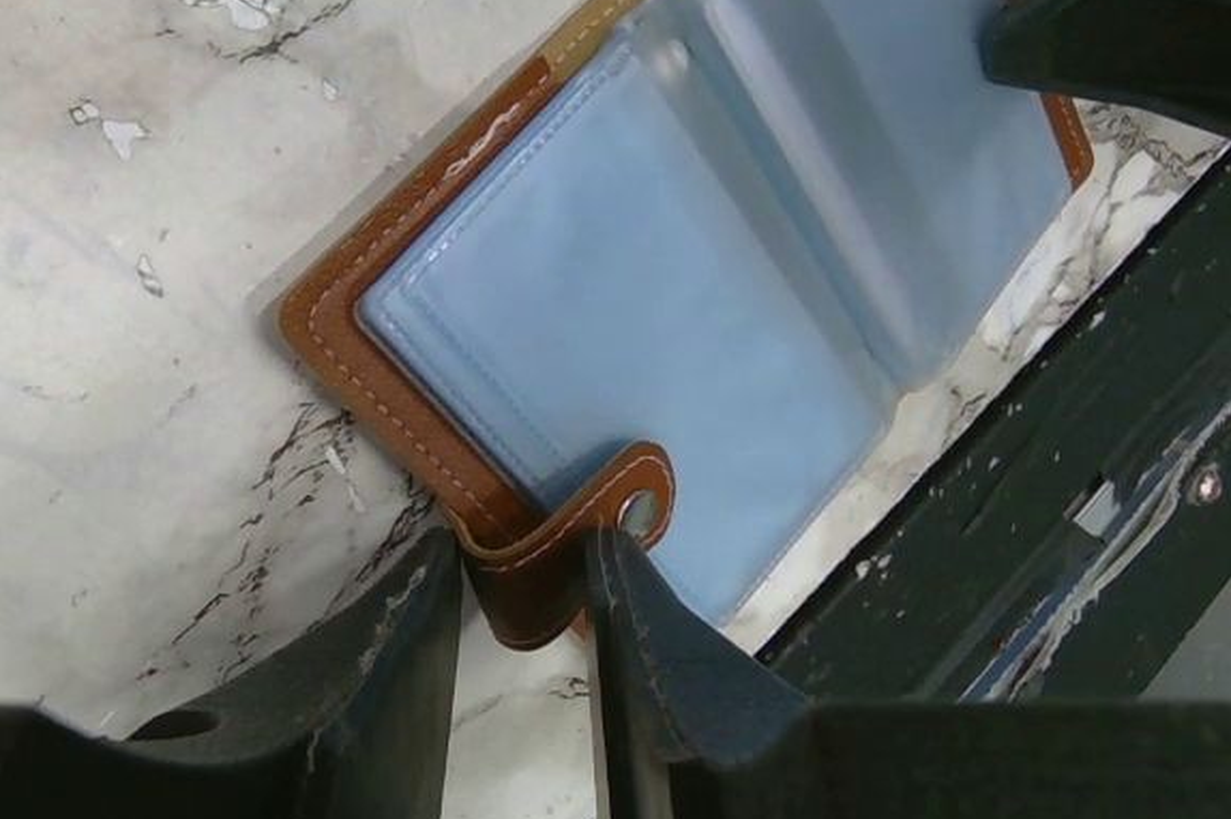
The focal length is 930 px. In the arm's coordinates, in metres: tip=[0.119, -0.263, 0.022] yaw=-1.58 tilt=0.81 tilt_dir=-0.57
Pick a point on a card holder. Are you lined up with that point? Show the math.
Card holder: at (605, 301)
Going straight down, the gripper lands at: (527, 548)
Error right in the image ≈ 0.016 m
Error up in the image ≈ 0.039 m
Image right, in the arm's axes = (cos(yaw), sin(yaw)) = (cos(-1.58), sin(-1.58)) = (-0.009, -1.000)
Image up, in the arm's axes = (-sin(yaw), cos(yaw)) = (1.000, -0.009)
Move = error right × image right + error up × image up = 0.016 × (-0.009, -1.000) + 0.039 × (1.000, -0.009) = (0.039, -0.016) m
Target = tip + move = (0.119, -0.263) + (0.039, -0.016) = (0.158, -0.279) m
Distance to move = √(0.039² + (-0.016)²) = 0.042 m
Lined up (within 0.02 m)? 0.042 ≥ 0.02, so no
